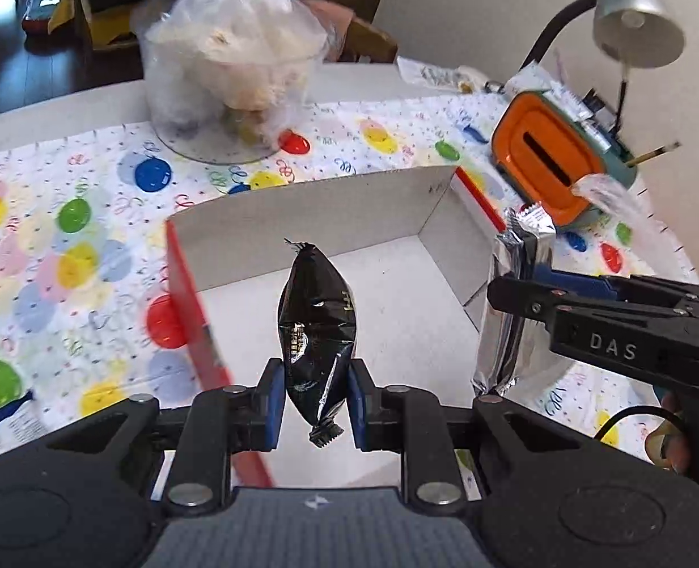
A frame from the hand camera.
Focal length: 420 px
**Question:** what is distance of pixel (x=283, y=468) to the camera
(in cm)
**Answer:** 30

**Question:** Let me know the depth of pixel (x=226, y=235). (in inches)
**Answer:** 12

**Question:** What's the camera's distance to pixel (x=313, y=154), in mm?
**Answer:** 502

